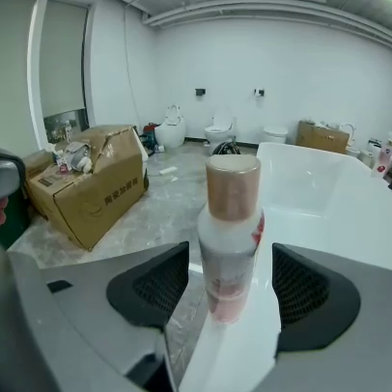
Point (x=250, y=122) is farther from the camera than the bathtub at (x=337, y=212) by 5 feet.
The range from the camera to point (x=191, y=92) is 8 feet.
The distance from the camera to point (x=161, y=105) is 9 feet.
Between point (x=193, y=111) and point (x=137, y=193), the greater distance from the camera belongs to point (x=193, y=111).
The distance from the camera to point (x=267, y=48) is 5 feet.
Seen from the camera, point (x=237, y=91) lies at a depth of 7 feet.
